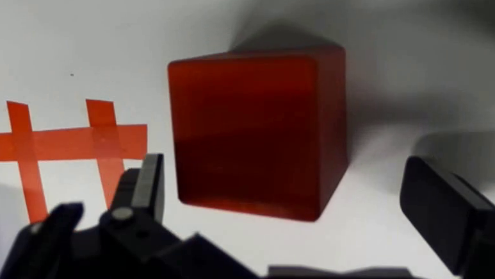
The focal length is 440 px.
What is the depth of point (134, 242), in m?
0.103
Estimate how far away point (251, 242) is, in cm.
20.1
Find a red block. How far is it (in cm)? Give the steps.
Pixel: (257, 101)
Edge pixels: (255, 52), (267, 214)
Size in pixels = √((267 - 255)² + (214 - 52)²) = 162 px
True size ≈ 5.1 cm
Distance from the camera = focal length × true size / size in pixels = 440 × 5.1 / 162 = 13.9 cm
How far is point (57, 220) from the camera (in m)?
0.114
